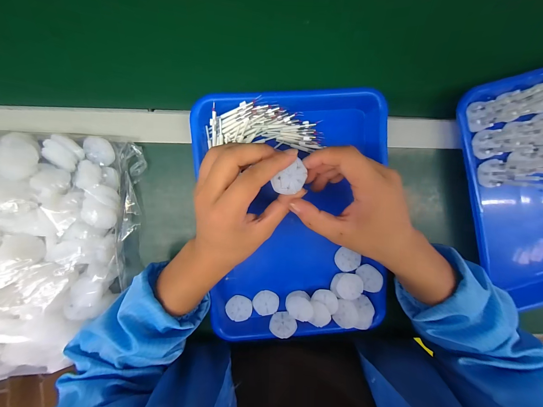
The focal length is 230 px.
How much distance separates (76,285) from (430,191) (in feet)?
1.66

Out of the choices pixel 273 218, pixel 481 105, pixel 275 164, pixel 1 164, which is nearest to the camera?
pixel 275 164

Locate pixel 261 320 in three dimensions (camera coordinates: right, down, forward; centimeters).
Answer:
(-1.5, 17.1, 33.3)

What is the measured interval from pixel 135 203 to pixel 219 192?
0.18 metres

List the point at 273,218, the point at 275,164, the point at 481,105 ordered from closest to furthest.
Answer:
the point at 275,164 < the point at 273,218 < the point at 481,105

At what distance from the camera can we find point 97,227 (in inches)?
11.15

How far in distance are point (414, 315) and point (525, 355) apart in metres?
0.12

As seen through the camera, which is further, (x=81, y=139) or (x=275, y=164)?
(x=81, y=139)

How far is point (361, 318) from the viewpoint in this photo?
325 millimetres

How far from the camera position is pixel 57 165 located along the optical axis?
11.49 inches

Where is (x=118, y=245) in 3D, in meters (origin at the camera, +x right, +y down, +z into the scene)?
(-0.207, 0.056, 0.309)

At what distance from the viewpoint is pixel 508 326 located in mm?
251

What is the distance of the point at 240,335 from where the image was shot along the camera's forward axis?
32.0cm

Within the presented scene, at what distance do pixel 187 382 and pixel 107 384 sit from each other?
3.13 inches

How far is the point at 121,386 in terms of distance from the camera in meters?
0.24

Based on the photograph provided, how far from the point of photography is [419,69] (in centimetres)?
75.5

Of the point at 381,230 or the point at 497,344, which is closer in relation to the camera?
the point at 381,230

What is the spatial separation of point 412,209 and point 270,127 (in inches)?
9.56

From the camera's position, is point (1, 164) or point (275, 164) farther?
point (1, 164)

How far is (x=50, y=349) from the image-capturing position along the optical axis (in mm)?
294

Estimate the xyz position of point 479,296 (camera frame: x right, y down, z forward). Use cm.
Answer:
(22.0, 9.9, 24.2)

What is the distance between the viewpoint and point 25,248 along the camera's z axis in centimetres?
27.5

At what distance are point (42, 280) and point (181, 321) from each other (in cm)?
17.1
